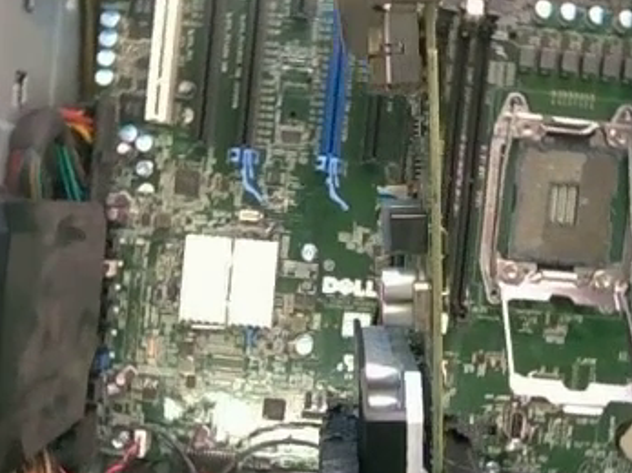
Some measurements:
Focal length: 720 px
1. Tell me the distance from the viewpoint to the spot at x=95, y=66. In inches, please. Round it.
14 inches
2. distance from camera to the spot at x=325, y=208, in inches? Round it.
14 inches
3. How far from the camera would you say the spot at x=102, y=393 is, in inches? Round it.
14 inches
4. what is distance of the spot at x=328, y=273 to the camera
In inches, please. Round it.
14 inches
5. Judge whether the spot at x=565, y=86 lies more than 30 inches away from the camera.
no
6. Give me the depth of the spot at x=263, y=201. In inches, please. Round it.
14 inches
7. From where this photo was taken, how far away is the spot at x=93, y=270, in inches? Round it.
12 inches
